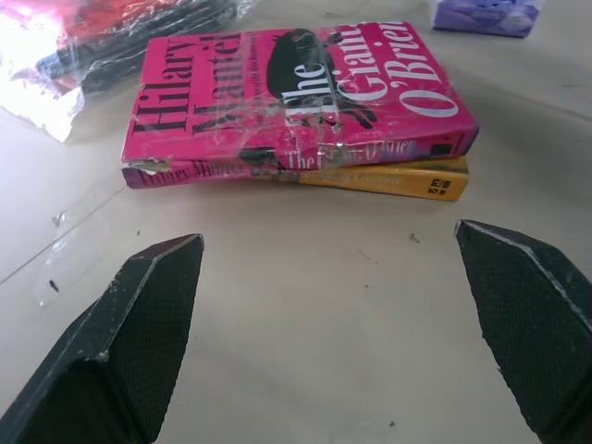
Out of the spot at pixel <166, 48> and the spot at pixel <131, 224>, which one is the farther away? The spot at pixel <166, 48> is further away.
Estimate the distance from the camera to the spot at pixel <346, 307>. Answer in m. Approximately 0.202m.
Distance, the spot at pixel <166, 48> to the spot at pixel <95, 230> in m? It's about 0.161m.
